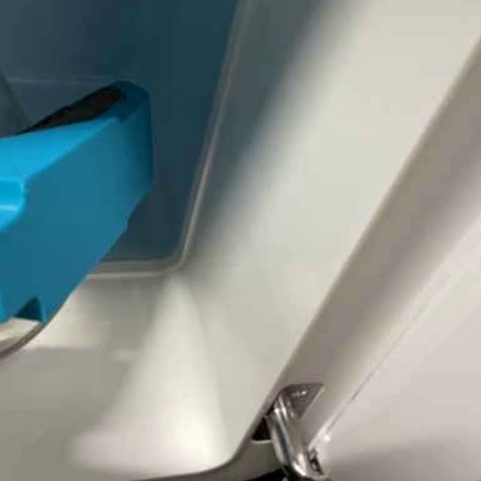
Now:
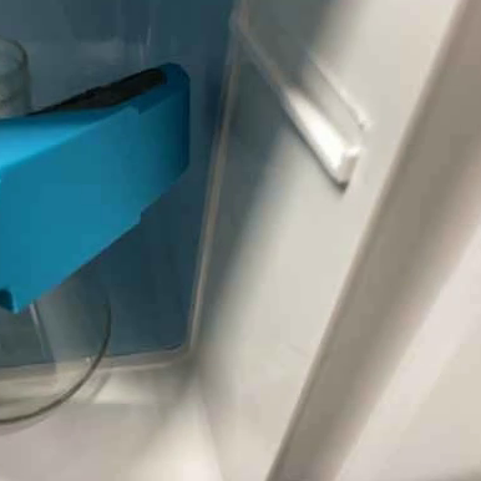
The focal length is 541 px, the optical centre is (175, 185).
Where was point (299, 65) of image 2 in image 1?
out of view
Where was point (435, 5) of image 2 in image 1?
out of view
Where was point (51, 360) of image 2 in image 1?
hidden
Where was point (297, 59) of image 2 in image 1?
out of view
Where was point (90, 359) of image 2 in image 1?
hidden
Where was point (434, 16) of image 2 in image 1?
out of view
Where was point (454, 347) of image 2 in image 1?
out of view
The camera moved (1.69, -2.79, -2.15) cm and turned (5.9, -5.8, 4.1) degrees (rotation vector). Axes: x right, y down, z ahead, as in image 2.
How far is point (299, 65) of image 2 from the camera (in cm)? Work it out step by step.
Same point in image 1: out of view, so can't triangulate
Estimated depth ~ 11.4 cm
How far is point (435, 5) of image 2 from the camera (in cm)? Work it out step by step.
Same point in image 1: out of view, so can't triangulate
Estimated depth ~ 7.4 cm
